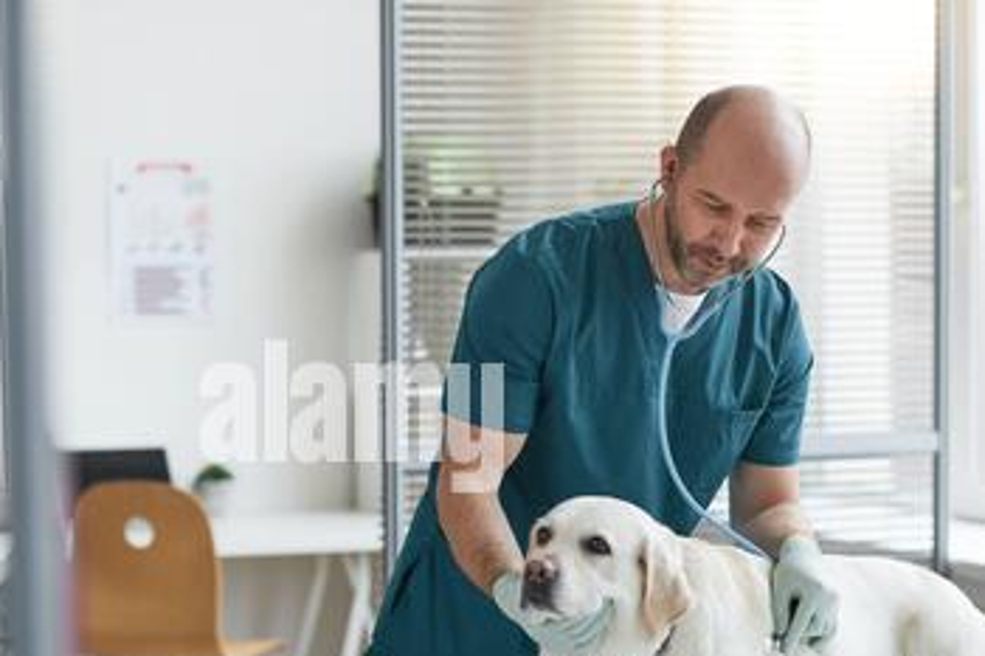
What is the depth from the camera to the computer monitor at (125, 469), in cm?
738.0
